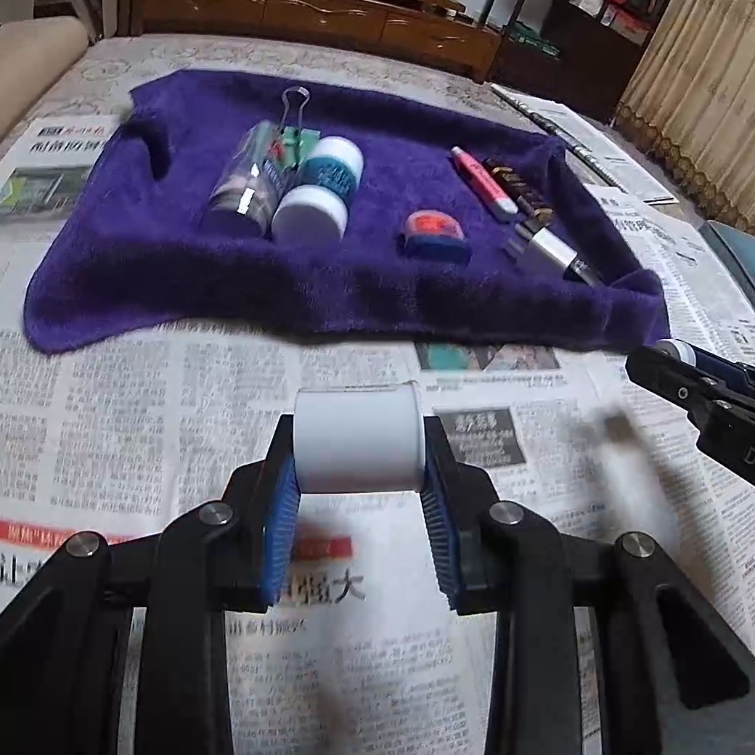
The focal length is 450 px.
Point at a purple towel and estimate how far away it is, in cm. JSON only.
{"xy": [130, 261], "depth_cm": 16.3}
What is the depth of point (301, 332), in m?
0.198
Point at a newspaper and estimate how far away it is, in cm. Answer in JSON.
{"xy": [4, 448], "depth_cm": 12.5}
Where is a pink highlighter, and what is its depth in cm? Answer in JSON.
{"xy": [476, 176], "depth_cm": 31.6}
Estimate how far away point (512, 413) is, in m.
0.199
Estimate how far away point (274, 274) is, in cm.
17.6
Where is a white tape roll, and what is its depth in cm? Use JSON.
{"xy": [356, 438], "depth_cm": 10.4}
